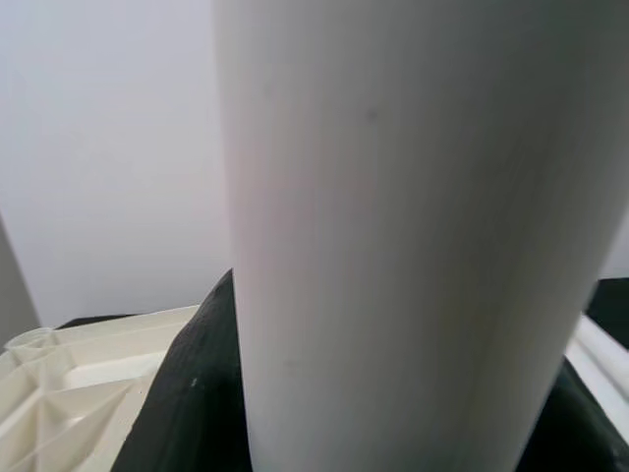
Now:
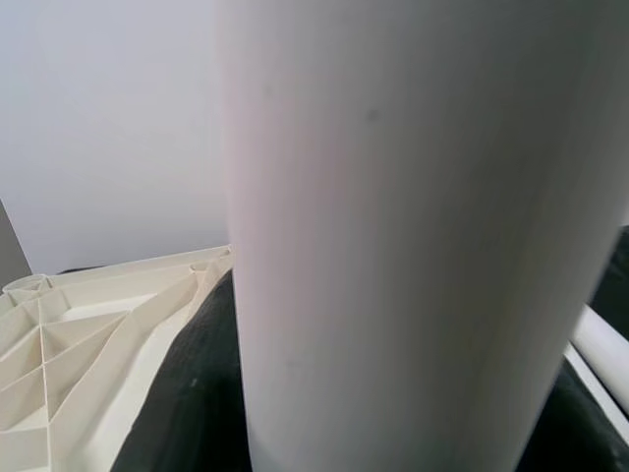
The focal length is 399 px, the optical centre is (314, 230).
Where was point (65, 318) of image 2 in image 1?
[69, 385]
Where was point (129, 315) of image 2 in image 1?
[138, 383]
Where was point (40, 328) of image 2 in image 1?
[42, 398]
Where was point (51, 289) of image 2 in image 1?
[56, 347]
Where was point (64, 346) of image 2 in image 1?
[65, 422]
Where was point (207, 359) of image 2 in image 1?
on the gripper
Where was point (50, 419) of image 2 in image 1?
out of view
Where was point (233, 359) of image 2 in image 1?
on the gripper
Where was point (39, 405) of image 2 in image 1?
out of view
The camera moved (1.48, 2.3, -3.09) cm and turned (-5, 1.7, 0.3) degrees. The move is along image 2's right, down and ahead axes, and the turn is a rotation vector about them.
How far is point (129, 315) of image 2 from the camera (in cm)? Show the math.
In image 1: (138, 383)
Lens distortion: small
With the camera's turn undone = (138, 383) rotated by (5, -1.7, -0.3) degrees = (130, 347)
Parallax in y = 347 - 315 = 32 px
Pixels from centre = 347 - 230 = 117 px
Depth = (focal length * move down - pixels from centre * move ahead) / parallax = (399 * 2.3 - 117 * (-3.09)) / 32 = (917.7 - (-361.53)) / 32 = 1279.23 / 32 = 40.0 cm
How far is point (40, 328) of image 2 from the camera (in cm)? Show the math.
In image 1: (42, 398)
Lens distortion: small
With the camera's turn undone = (42, 398) rotated by (5, -1.7, -0.3) degrees = (34, 363)
Parallax in y = 363 - 328 = 35 px
Pixels from centre = 363 - 230 = 133 px
Depth = (focal length * move down - pixels from centre * move ahead) / parallax = (399 * 2.3 - 133 * (-3.09)) / 35 = (917.7 - (-410.97)) / 35 = 1328.67 / 35 = 38.0 cm
